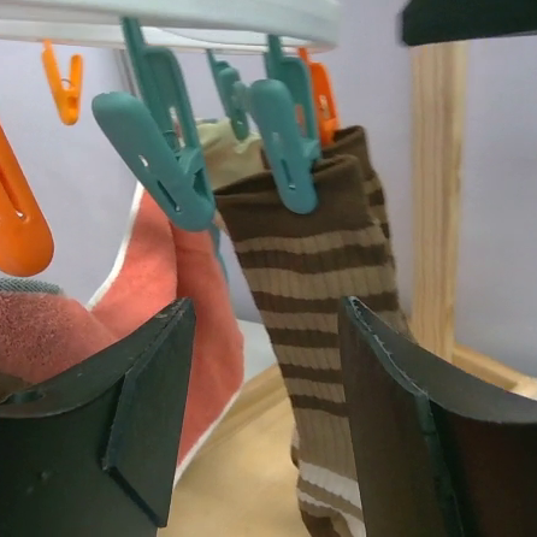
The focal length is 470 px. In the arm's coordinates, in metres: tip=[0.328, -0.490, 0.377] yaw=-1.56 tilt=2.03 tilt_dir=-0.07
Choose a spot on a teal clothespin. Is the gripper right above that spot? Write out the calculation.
Teal clothespin: at (284, 128)
Where the gripper would land: (263, 309)
Gap right in the image: about 0.015 m
Gap up in the image: about 0.046 m
Image right, in the arm's axes = (cos(yaw), sin(yaw)) = (cos(-1.56), sin(-1.56)) = (0.011, -1.000)
Image up, in the arm's axes = (-sin(yaw), cos(yaw)) = (1.000, 0.011)
Move = gap right * image right + gap up * image up = 0.015 * (0.011, -1.000) + 0.046 * (1.000, 0.011) = (0.046, -0.014) m
New position = tip + move = (0.328, -0.490) + (0.046, -0.014) = (0.374, -0.504) m
Distance to move = sqrt(0.046^2 + (-0.014)^2) = 0.048 m
Lined up (within 0.02 m)? 0.048 >= 0.02, so no
